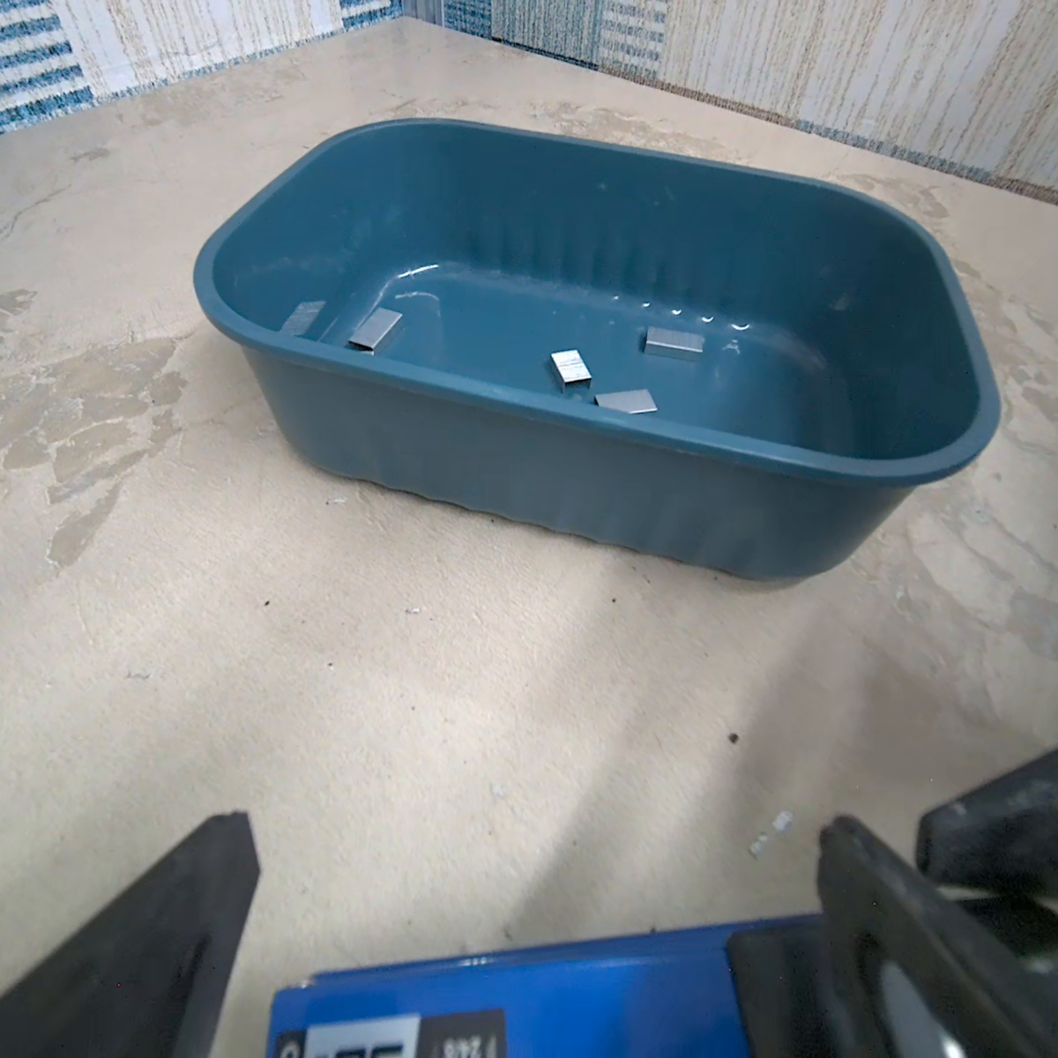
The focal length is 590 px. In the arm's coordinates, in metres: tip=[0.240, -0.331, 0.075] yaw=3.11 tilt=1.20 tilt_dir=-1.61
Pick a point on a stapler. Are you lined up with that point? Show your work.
Stapler: pixel (525, 1000)
Where the gripper would land if lowered vertically: (521, 928)
Offset right in the picture: about 0.001 m
Offset up in the picture: about -0.016 m
Picture right, in the arm's axes = (cos(yaw), sin(yaw)) = (cos(3.11), sin(3.11)) = (-1.000, 0.032)
Picture up, in the arm's axes = (-sin(yaw), cos(yaw)) = (-0.032, -1.000)
Move = offset right * picture right + offset up * picture up = 0.001 * (-1.000, 0.032) + (-0.016) * (-0.032, -1.000) = (0.000, 0.016) m
Goal = tip + move = (0.240, -0.331) + (0.000, 0.016) = (0.240, -0.315) m
Length of the move = sqrt(0.000^2 + 0.016^2) = 0.016 m
Lined up (within 0.02 m)? 0.016 < 0.02, so yes
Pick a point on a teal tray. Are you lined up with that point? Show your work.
Teal tray: pixel (589, 500)
Where the gripper would land if lowered vertically: (521, 928)
Offset right in the picture: about 0.020 m
Offset up in the picture: about 0.100 m
Picture right, in the arm's axes = (cos(yaw), sin(yaw)) = (cos(3.11), sin(3.11)) = (-1.000, 0.032)
Picture up, in the arm's axes = (-sin(yaw), cos(yaw)) = (-0.032, -1.000)
Move = offset right * picture right + offset up * picture up = 0.020 * (-1.000, 0.032) + 0.100 * (-0.032, -1.000) = (-0.023, -0.099) m
Goal = tip + move = (0.240, -0.331) + (-0.023, -0.099) = (0.217, -0.430) m
Length of the move = sqrt((-0.023)^2 + (-0.099)^2) = 0.102 m
Lined up (within 0.02 m)? 0.102 >= 0.02, so no
